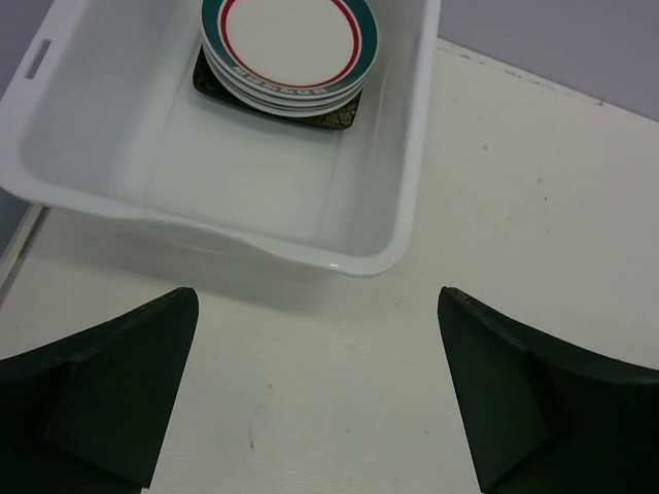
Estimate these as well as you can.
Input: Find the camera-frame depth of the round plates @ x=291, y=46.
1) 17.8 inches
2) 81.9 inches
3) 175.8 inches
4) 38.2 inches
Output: 1)
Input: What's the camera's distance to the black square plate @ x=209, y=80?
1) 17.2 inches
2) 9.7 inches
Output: 1)
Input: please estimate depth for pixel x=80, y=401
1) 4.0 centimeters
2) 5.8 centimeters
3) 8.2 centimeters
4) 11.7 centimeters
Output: 3)
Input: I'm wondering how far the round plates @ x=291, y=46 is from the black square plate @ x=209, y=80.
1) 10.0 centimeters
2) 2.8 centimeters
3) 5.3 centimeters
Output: 1)
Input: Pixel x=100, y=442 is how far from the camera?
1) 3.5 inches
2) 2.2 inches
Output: 1)
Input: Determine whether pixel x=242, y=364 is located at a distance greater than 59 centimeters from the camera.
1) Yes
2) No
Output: 2)
